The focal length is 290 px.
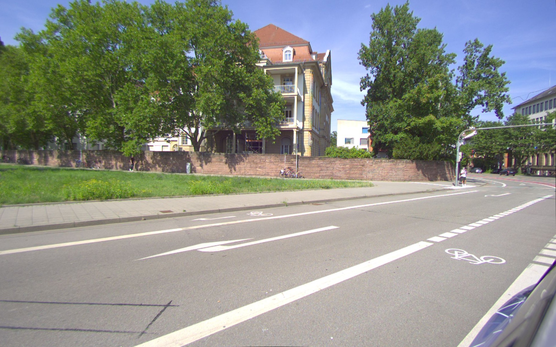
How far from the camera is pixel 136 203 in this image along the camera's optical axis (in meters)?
9.88

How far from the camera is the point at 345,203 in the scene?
12.3m

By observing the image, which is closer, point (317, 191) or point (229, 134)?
point (317, 191)

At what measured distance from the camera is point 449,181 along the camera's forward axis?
1256 inches

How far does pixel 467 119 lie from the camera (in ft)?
104

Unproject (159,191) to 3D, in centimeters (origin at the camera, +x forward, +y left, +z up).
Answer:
(1237, 495, -87)

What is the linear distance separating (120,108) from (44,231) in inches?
984

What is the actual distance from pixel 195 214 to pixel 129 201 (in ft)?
9.31

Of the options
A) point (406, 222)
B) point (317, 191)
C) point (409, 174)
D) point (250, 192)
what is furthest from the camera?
point (409, 174)

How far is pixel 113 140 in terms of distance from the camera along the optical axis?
114ft

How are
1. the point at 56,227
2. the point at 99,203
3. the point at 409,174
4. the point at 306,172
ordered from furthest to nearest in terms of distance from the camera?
the point at 409,174 → the point at 306,172 → the point at 99,203 → the point at 56,227

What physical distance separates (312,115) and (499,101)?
21387 mm

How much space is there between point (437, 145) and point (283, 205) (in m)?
25.4

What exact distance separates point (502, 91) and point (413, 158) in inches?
396

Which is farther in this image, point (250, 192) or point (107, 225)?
point (250, 192)

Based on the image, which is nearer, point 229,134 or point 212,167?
point 212,167

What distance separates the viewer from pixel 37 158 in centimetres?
4361

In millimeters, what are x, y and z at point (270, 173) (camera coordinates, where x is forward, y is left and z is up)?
(29451, 426, -336)

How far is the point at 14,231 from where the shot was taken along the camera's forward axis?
6313 millimetres

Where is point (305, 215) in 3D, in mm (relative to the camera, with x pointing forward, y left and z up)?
(9181, -983, -1388)

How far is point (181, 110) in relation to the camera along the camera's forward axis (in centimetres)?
2990

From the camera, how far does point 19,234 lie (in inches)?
243

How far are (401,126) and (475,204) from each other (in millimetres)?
22063
